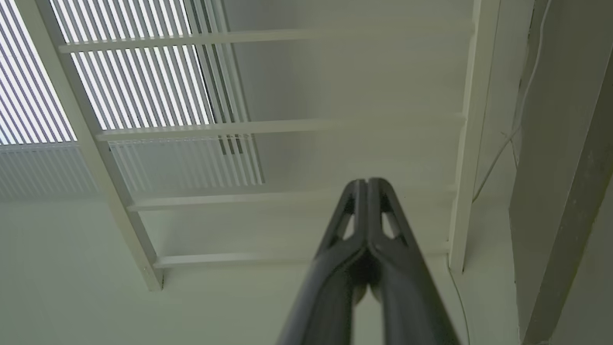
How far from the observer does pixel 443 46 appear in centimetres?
93.4

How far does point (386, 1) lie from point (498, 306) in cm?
85.5

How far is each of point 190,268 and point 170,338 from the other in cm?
18.5

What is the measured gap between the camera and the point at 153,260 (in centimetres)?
108.7

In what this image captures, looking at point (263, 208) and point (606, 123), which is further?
point (263, 208)

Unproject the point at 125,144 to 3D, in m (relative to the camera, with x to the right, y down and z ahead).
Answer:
(-0.447, -0.071, 1.010)

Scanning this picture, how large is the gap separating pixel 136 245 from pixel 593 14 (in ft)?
3.72

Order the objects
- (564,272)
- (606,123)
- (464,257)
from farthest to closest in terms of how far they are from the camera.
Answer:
(464,257) > (564,272) > (606,123)

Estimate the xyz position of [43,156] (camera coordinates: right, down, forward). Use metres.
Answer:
(-0.777, -0.047, 1.215)

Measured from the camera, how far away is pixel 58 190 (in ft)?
4.20

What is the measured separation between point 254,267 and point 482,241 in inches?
25.20

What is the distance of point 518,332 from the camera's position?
3.178ft

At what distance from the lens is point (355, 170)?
1.12 m

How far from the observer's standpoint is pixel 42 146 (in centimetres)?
118.9

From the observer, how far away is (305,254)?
3.454 ft

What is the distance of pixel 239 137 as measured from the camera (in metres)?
0.98

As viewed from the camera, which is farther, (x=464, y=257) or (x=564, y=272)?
(x=464, y=257)

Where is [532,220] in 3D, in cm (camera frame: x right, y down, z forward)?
(55.3, 11.9, 87.0)

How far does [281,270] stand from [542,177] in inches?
27.92

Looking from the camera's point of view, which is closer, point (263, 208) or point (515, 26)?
point (515, 26)

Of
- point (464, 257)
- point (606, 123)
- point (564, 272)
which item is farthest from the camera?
point (464, 257)

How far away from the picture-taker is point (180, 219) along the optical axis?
1128mm

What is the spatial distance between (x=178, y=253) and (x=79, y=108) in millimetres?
457
